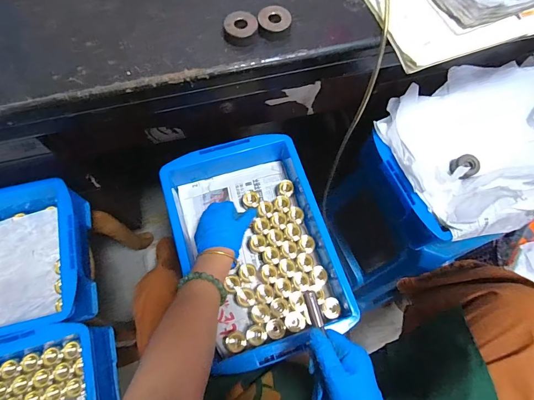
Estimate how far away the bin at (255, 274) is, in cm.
55.6
